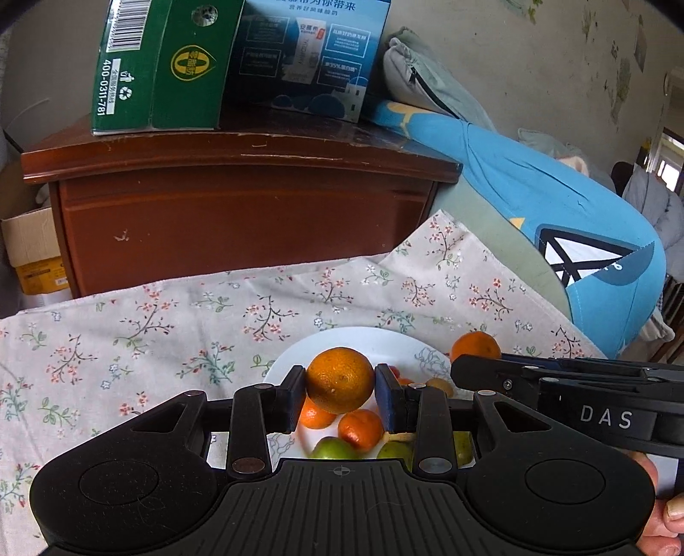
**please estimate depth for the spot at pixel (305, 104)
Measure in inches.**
~17.9 in

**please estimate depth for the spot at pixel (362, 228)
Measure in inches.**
~15.4 in

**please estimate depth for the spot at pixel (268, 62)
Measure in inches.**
~16.0 in

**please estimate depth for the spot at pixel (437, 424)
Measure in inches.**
~3.1 in

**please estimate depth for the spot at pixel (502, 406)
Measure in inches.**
~3.4 in

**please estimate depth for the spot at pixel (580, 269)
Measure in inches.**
~10.5 in

